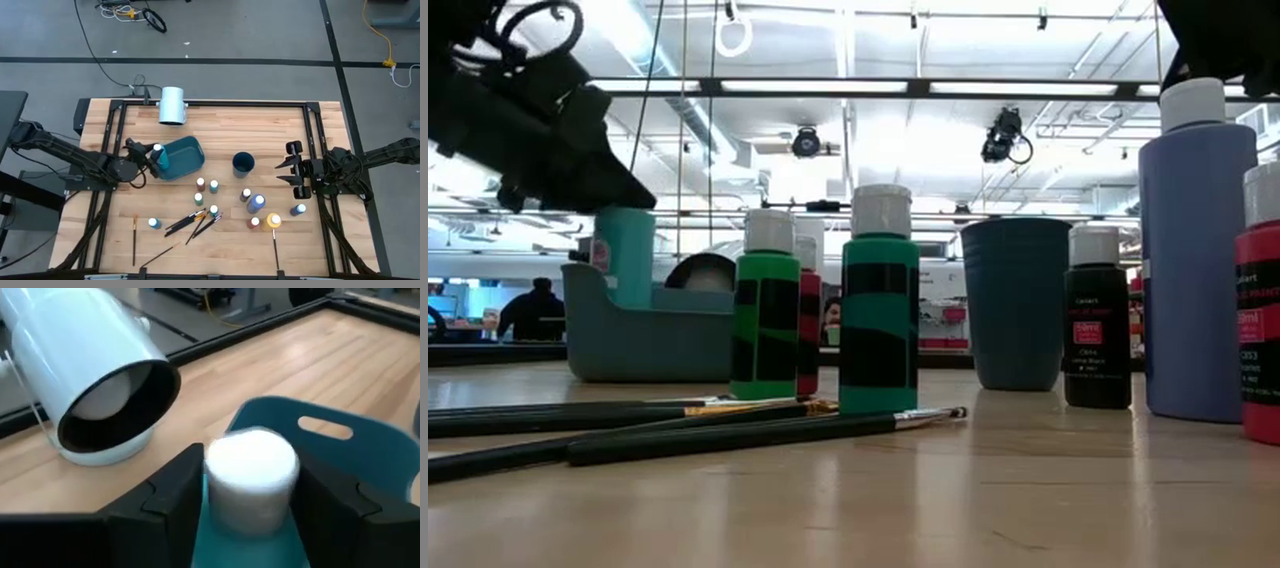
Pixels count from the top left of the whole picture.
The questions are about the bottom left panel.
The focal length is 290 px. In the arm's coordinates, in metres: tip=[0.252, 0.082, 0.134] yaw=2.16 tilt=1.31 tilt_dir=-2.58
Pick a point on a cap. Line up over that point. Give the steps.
Cap: pixel (251, 471)
Spot straight below the gripper: (245, 459)
Error right in the picture ≈ -0.002 m
Error up in the picture ≈ -0.019 m
Picture right, in the arm's axes = (cos(yaw), sin(yaw)) = (cos(2.16), sin(2.16)) = (-0.556, 0.831)
Picture up, in the arm's axes = (-sin(yaw), cos(yaw)) = (-0.831, -0.556)
Move = error right × picture right + error up × picture up = -0.002 × (-0.556, 0.831) + (-0.019) × (-0.831, -0.556) = (0.017, 0.009) m
New position = tip + move = (0.252, 0.082) + (0.017, 0.009) = (0.269, 0.091) m
Length of the move = √(0.017² + 0.009²) = 0.019 m
Lined up already (within 0.02 m)? 0.019 < 0.02, so yes
